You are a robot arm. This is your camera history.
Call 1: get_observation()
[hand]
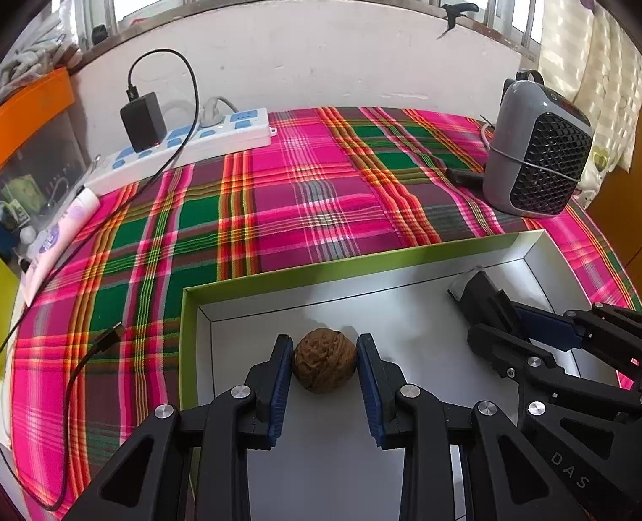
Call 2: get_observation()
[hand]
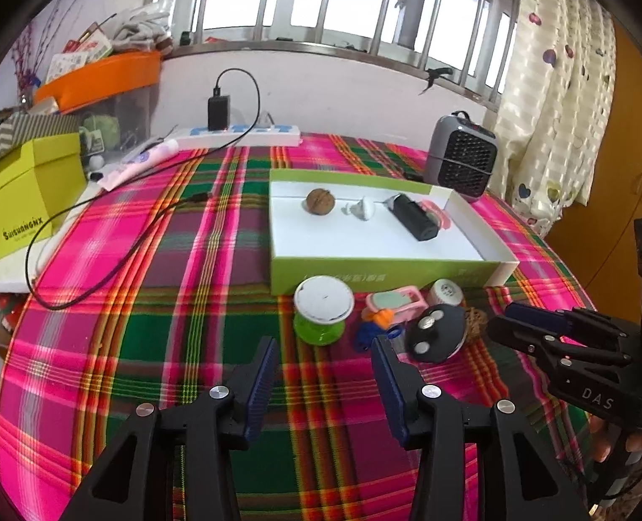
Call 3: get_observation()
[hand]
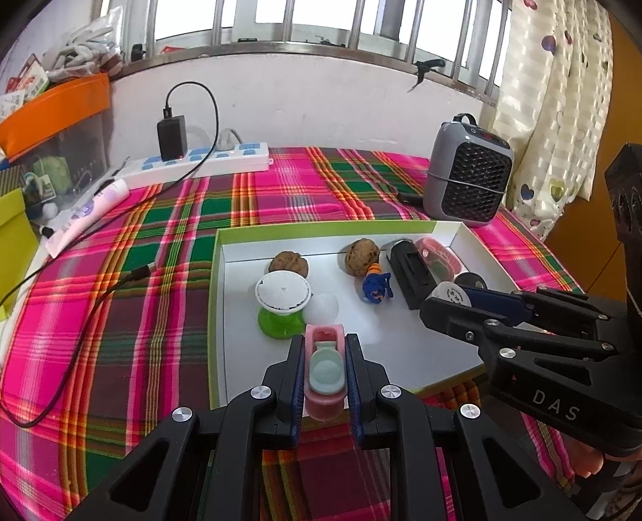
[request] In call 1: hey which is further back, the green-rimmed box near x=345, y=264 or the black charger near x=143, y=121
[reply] The black charger.
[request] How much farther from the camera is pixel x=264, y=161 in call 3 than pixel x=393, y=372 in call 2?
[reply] 26.5 cm.
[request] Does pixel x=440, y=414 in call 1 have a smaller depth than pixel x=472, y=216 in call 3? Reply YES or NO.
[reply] YES.
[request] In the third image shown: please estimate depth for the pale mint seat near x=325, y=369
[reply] Roughly 9.6 cm.
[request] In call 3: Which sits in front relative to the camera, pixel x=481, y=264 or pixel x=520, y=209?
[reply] Pixel x=481, y=264.
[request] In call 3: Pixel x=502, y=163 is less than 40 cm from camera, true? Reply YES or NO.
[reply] YES.
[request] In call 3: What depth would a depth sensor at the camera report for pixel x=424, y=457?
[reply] Roughly 4.6 cm.
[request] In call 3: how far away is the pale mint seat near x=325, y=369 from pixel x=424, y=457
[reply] Roughly 5.6 cm.
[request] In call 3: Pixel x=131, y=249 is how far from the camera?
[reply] Roughly 21.0 cm.
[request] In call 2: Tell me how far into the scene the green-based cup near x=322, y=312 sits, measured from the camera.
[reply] Roughly 13.8 cm.
